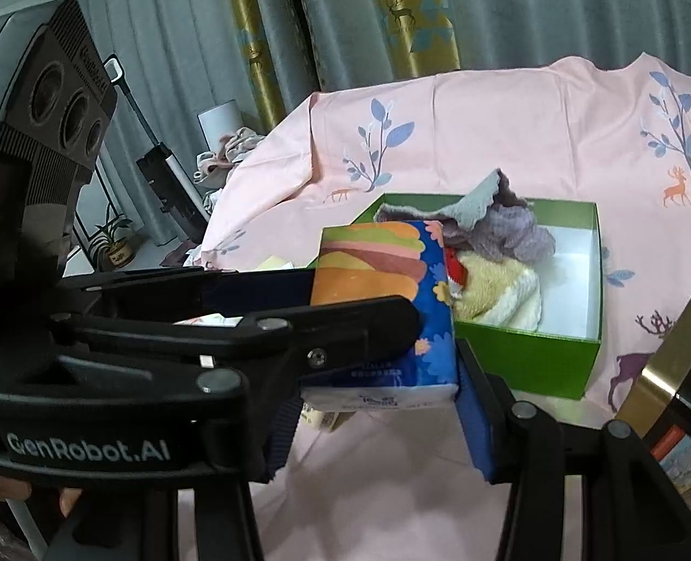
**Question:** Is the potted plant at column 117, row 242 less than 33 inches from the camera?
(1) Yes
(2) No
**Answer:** (2) No

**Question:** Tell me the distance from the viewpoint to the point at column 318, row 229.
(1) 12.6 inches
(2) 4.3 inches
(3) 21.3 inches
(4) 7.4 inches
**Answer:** (3) 21.3 inches

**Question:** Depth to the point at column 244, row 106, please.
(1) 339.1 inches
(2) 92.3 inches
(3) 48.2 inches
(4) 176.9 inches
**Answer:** (3) 48.2 inches

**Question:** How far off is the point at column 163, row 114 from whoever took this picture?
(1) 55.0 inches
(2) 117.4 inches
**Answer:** (1) 55.0 inches

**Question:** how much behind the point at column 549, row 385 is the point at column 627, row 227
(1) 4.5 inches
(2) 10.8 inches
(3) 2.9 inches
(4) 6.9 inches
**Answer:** (1) 4.5 inches

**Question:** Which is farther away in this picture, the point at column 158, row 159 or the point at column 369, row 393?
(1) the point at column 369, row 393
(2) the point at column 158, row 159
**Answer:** (2) the point at column 158, row 159

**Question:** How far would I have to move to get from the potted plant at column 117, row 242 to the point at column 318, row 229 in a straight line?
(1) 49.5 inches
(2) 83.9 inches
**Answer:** (2) 83.9 inches

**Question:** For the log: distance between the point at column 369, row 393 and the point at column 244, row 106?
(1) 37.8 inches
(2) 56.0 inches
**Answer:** (2) 56.0 inches

